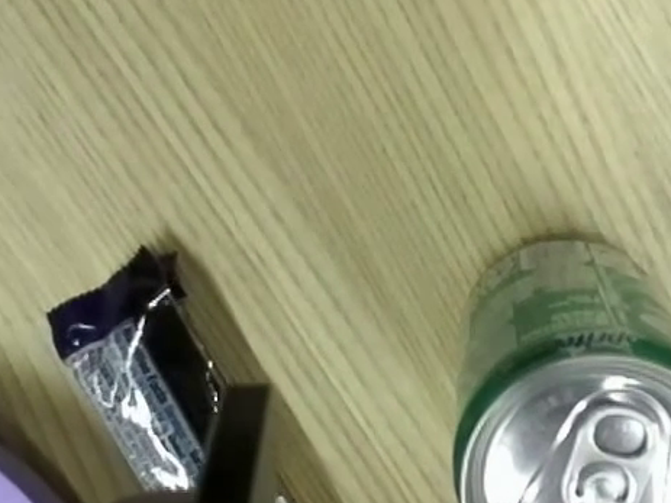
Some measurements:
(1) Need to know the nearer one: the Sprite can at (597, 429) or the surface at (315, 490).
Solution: Sprite can at (597, 429)
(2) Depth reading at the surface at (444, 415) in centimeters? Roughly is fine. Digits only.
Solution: 31
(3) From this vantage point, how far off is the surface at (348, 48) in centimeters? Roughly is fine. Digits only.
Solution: 29
